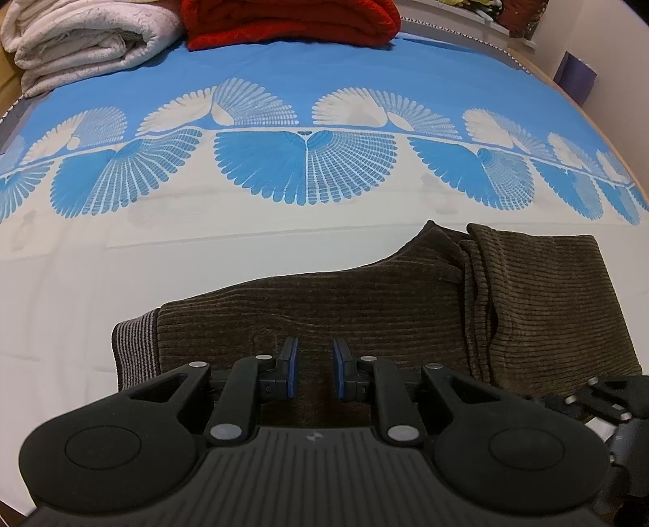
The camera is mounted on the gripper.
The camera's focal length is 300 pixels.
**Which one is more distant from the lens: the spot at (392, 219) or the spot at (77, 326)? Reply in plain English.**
That would be the spot at (392, 219).

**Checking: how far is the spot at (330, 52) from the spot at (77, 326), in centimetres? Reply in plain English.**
It comes to 78.6 centimetres.

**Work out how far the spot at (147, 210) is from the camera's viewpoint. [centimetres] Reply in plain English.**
Roughly 33.5 centimetres.

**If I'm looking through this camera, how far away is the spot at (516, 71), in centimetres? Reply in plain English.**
About 83.9 centimetres.

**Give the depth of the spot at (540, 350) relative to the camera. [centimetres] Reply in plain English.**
Maybe 25.8 centimetres.

